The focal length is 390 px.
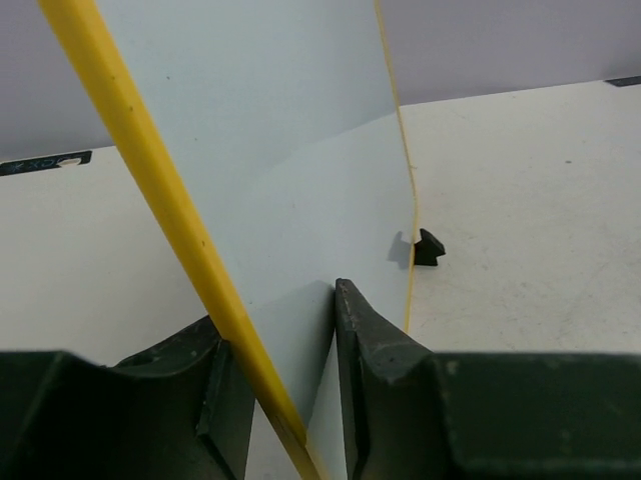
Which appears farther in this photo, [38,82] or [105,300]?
[38,82]

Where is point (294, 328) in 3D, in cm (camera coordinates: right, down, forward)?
(-0.5, 2.5, 11.5)

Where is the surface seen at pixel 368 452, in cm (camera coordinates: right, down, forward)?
(0.9, 3.4, 6.3)

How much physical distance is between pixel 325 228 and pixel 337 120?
0.064 metres

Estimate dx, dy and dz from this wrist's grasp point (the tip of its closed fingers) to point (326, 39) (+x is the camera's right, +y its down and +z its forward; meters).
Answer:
(0.012, -0.116, 0.040)

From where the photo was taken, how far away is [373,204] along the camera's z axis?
232 millimetres

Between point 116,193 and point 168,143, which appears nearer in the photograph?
point 168,143

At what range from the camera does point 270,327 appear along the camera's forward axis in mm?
102

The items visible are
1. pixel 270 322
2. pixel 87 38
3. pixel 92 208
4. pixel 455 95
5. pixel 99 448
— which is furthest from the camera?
pixel 455 95

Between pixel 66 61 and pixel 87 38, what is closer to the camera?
pixel 87 38

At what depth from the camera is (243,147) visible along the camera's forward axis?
10.3 centimetres

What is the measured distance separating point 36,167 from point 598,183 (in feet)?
2.321

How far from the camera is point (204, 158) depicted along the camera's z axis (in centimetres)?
8.6

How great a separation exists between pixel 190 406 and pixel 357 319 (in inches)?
2.12

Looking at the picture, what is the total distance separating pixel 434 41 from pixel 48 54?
0.517 metres

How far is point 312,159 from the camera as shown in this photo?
0.493 ft

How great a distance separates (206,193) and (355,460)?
6.2cm

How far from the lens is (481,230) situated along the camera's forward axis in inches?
16.09

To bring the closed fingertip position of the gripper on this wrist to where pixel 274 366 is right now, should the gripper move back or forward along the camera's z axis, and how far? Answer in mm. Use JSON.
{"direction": "back", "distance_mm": 49}

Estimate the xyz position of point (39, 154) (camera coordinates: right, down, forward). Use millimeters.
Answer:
(-371, -121, 528)

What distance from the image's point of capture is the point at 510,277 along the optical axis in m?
0.360

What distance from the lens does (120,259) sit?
37.9 centimetres

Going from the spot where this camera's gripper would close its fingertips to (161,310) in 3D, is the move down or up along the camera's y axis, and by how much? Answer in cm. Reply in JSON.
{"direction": "down", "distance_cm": 4.0}

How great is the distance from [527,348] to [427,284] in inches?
3.67

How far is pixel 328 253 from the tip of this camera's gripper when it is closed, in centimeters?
1.7

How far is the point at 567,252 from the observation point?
38.4 cm

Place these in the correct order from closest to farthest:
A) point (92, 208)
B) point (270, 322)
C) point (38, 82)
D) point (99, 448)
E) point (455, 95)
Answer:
1. point (99, 448)
2. point (270, 322)
3. point (92, 208)
4. point (38, 82)
5. point (455, 95)
